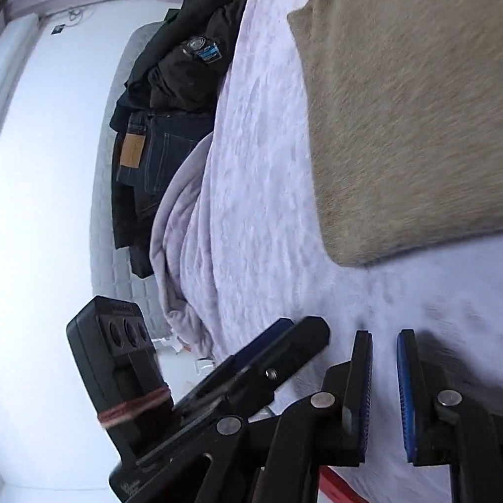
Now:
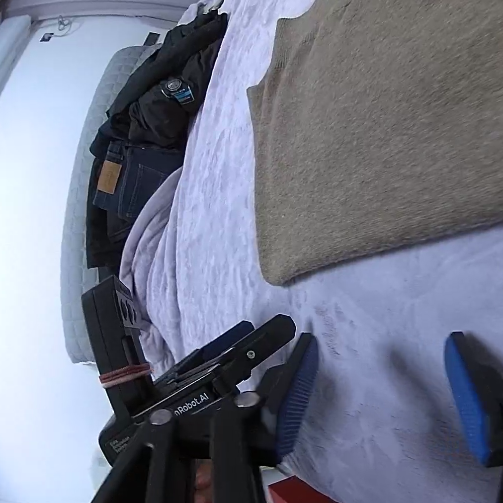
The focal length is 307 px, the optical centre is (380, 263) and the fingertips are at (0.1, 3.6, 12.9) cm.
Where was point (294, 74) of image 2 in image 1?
out of view
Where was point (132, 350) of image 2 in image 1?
[132, 379]
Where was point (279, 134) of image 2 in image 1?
[347, 43]
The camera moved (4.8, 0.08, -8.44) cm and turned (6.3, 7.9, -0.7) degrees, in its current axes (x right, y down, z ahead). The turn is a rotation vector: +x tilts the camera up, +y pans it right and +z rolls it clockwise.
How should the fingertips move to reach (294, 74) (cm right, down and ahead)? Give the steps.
Same point in image 1: out of view, so can't triangulate
Estimated depth ≈ 23.4 cm
Right of the camera ≈ -7.8 cm
Down from the camera ≈ -17.3 cm
From the fingertips = (right, down, depth) - fingertips = (-7.8, -17.3, 23.4) - (0.1, 3.6, 12.9) = (-7.9, -20.9, 10.5) cm
Would closing now pinch that exact spot? no
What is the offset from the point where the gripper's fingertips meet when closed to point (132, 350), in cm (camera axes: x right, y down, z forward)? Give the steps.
Same point in image 1: (132, 379)
Lens distortion: significant, but it mostly cancels in the depth
Without the rotation = (132, 379) rotated by (-6.3, -7.9, 0.7) degrees = (34, 436)
Shift in x = 34 - 132 = -98 px
Pixels from centre = 34 - 380 = -346 px
Depth = (focal length · move right - pixels from centre · move ahead) / shift = (307 · 4.8 - (-346) · (-8.44)) / (-98) = (1473.6 - 2920.24) / (-98) = -1446.64 / (-98) = 14.8 cm
Right of the camera ≈ -16.5 cm
Down from the camera ≈ 5.8 cm
From the fingertips = (right, down, depth) - fingertips = (-16.5, 5.8, 14.8) - (0.1, 3.6, 12.9) = (-16.6, 2.2, 1.9) cm
Would closing now pinch that exact spot? no
